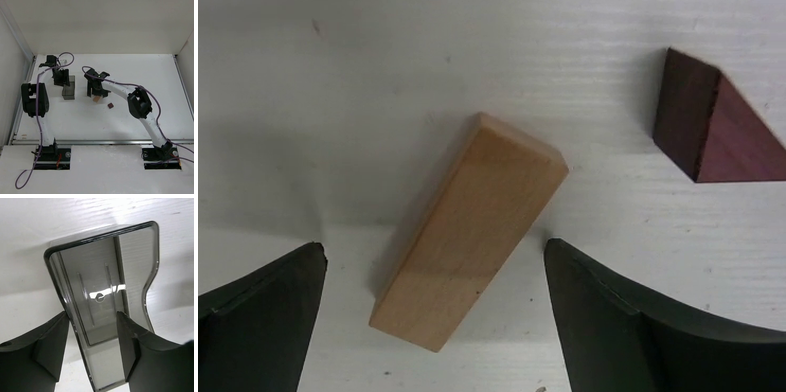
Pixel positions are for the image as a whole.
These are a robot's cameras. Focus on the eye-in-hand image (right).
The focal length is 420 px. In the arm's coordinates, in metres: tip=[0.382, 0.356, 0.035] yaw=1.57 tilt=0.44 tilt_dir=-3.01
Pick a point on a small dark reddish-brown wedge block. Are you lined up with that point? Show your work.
Small dark reddish-brown wedge block: at (712, 133)
Going straight down, the gripper lands at: (434, 249)
Error right in the image ≈ 0.071 m
Error up in the image ≈ 0.050 m
Image right, in the arm's axes = (cos(yaw), sin(yaw)) = (cos(1.57), sin(1.57)) = (0.001, 1.000)
Image up, in the arm's axes = (-sin(yaw), cos(yaw)) = (-1.000, 0.001)
Move = error right × image right + error up × image up = 0.071 × (0.001, 1.000) + 0.050 × (-1.000, 0.001) = (-0.050, 0.071) m
Target = tip + move = (0.382, 0.356) + (-0.050, 0.071) = (0.332, 0.427) m
Distance to move = √((-0.050)² + 0.071²) = 0.087 m
Lined up (within 0.02 m)? 0.087 ≥ 0.02, so no
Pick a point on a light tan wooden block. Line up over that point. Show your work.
Light tan wooden block: at (469, 234)
Going straight down, the gripper lands at: (434, 249)
Error right in the image ≈ 0.012 m
Error up in the image ≈ 0.011 m
Image right, in the arm's axes = (cos(yaw), sin(yaw)) = (cos(1.57), sin(1.57)) = (0.001, 1.000)
Image up, in the arm's axes = (-sin(yaw), cos(yaw)) = (-1.000, 0.001)
Move = error right × image right + error up × image up = 0.012 × (0.001, 1.000) + 0.011 × (-1.000, 0.001) = (-0.011, 0.012) m
Target = tip + move = (0.382, 0.356) + (-0.011, 0.012) = (0.371, 0.368) m
Distance to move = √((-0.011)² + 0.012²) = 0.016 m
Lined up before the move (within 0.02 m)? 0.016 < 0.02, so yes
